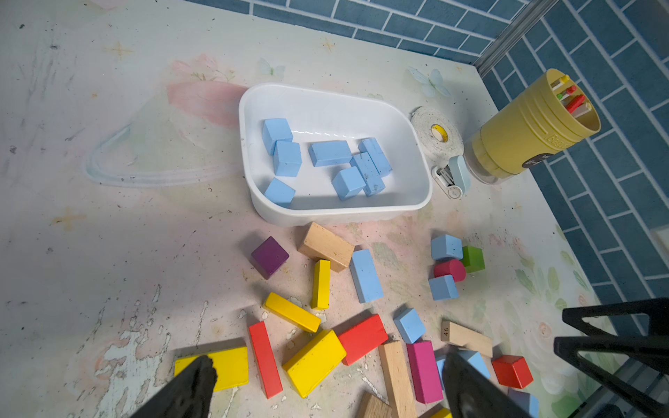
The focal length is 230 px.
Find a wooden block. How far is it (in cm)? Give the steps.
Pixel: (321, 244)
Opposite edges: (305, 235), (349, 261)
Size in pixels = √((349 - 305)² + (261 - 235)²) = 51 px
Physical size ≈ 6.0 cm
Distance from the camera = focal length × physical size / size in pixels = 230 × 6.0 / 51 = 27.1 cm
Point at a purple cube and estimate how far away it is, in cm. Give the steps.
Pixel: (268, 256)
Opposite edges: (258, 246), (278, 268)
Size in pixels = √((278 - 258)² + (268 - 246)²) = 30 px
Physical size ≈ 3.0 cm
Distance from the camera = focal length × physical size / size in pixels = 230 × 3.0 / 30 = 23.0 cm
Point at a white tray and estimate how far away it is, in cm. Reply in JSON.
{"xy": [324, 115], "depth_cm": 34.2}
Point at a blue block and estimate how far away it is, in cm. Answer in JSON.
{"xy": [412, 330], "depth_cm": 29.2}
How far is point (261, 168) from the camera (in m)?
0.310
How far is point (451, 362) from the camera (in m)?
0.086
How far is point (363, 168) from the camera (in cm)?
35.5
